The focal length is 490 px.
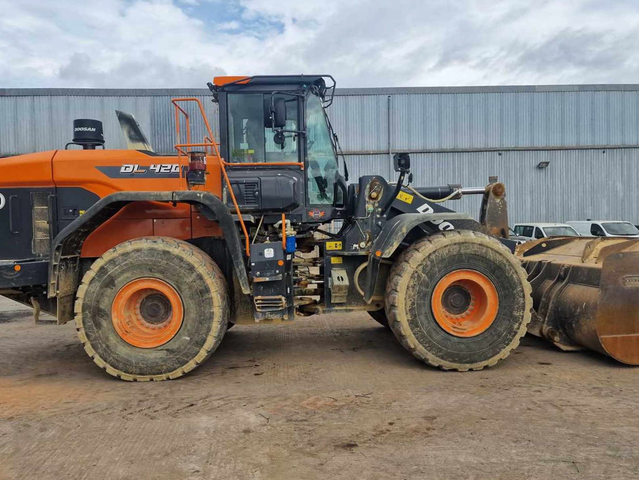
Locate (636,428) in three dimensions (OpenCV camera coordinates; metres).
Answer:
(2.24, 1.33, 3.46)

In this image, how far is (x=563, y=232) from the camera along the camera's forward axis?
1731cm

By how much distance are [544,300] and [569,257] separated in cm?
60

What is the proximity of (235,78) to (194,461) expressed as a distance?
374 centimetres

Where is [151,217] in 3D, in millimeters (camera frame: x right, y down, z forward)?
(-1789, -235, 5235)

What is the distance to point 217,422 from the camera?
3.68 metres

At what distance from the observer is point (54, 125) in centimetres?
2073

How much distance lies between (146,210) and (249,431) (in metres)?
2.74

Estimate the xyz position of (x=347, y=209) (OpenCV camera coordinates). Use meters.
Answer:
(0.32, -0.35, 5.72)

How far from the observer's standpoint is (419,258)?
4.85 meters

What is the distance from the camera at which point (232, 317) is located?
17.2 ft

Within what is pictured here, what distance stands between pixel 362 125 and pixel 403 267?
58.2 feet

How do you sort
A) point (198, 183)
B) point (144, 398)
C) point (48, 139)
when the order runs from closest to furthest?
point (144, 398) < point (198, 183) < point (48, 139)

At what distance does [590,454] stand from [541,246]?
12.9 ft

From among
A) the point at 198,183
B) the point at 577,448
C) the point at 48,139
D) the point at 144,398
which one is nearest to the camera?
the point at 577,448

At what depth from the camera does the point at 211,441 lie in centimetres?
335

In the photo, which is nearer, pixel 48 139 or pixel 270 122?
pixel 270 122

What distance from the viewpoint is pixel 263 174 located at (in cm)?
522

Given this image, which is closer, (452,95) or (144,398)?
(144,398)

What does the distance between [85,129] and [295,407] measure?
3.85 metres

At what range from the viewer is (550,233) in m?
16.7

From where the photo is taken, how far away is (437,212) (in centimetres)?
564

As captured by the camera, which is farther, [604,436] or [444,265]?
[444,265]
